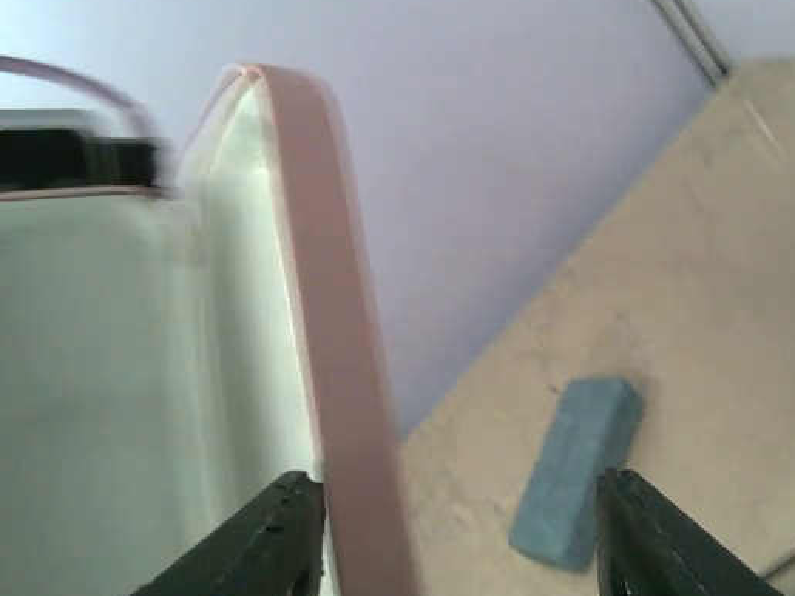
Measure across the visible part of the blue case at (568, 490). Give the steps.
Physical size ≈ 16.3 cm
Endpoints: (543, 564), (608, 377)
Size in the image = √((608 - 543)² + (564 - 377)²) = 198 px
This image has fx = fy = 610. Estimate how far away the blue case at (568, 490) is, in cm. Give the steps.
Distance = focal length · physical size / size in the image = 610 · 16.3 / 198 = 50.2 cm
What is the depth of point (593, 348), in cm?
62.3
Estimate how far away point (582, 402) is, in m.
0.534
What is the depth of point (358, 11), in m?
0.650
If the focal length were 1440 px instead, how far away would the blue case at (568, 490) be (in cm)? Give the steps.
Distance = focal length · physical size / size in the image = 1440 · 16.3 / 198 = 118.5 cm
